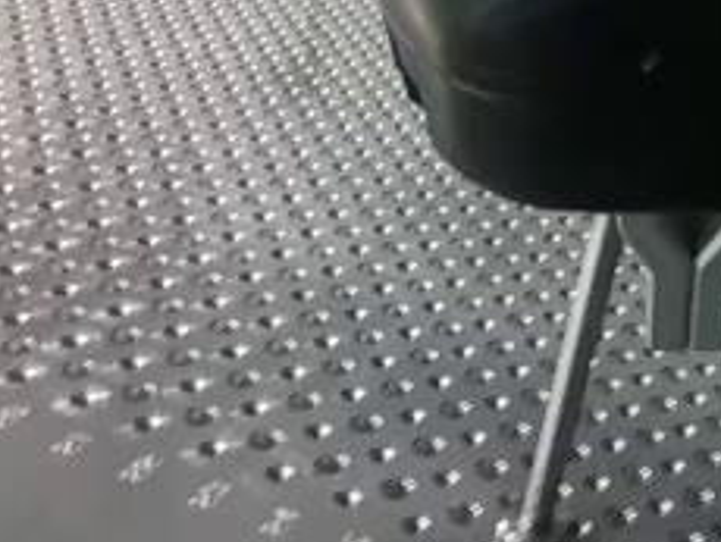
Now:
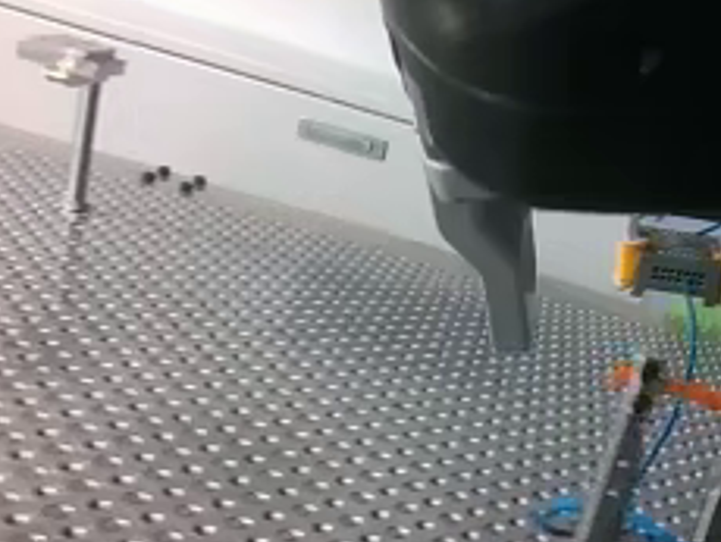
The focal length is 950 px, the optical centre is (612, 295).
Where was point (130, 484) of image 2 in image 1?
[308, 159]
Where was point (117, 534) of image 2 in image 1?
[288, 193]
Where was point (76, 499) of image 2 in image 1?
[261, 165]
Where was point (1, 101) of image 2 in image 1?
out of view
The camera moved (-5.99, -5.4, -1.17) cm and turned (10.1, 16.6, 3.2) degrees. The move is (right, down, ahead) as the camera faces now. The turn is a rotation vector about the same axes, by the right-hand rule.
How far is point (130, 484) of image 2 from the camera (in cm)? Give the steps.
Match in image 1: (308, 159)
Lens distortion: small
With the camera's turn undone = (308, 159) rotated by (-10.1, -16.6, -3.2) degrees = (-37, 349)
Parallax in x = -37 − 130 = -167 px
Pixels from centre = -37 − 612 = -649 px
Depth = (focal length × move right − pixels from centre × move ahead) / parallax = (950 × (-5.99) − (-649) × (-1.17)) / (-167) = (-5690.5 − 759.33) / (-167) = -6449.83 / (-167) = 38.6 cm
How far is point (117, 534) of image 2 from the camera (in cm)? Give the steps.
Match in image 1: (288, 193)
Lens distortion: small
With the camera's turn undone = (288, 193) rotated by (-10.1, -16.6, -3.2) degrees = (-65, 389)
Parallax in x = -65 − 117 = -182 px
Pixels from centre = -65 − 612 = -677 px
Depth = (focal length × move right − pixels from centre × move ahead) / parallax = (950 × (-5.99) − (-677) × (-1.17)) / (-182) = (-5690.5 − 792.09) / (-182) = -6482.59 / (-182) = 35.6 cm
